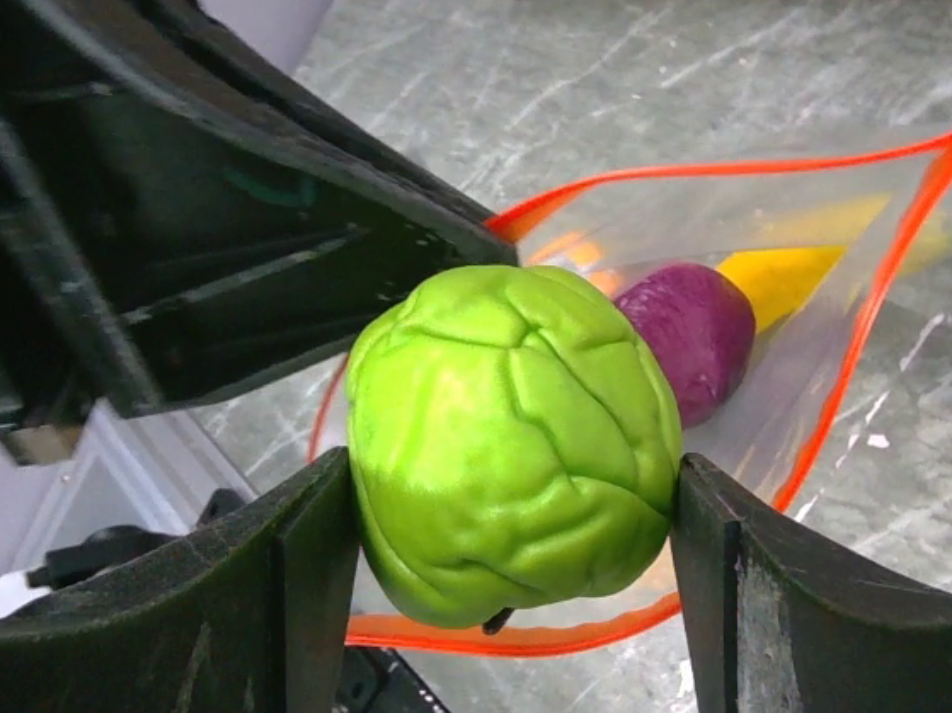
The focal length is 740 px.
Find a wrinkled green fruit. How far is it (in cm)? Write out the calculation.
Position in the image: (511, 399)
Opposite edges: (486, 265), (541, 604)
Size in the image = √((541 - 486)² + (604 - 265)²) = 343 px
Physical size ≈ 5.9 cm
Depth = focal length · physical size / size in the image = 740 · 5.9 / 343 = 12.7 cm
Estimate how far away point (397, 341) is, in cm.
12.8
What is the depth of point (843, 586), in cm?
7.7
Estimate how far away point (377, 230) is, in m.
0.150
